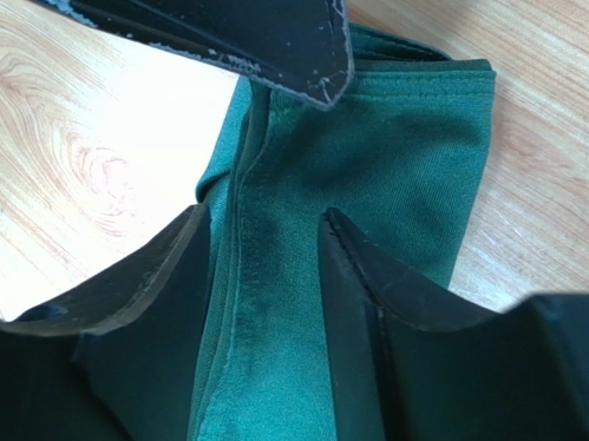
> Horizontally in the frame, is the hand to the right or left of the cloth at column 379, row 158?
left
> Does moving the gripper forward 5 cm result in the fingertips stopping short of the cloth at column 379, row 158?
No
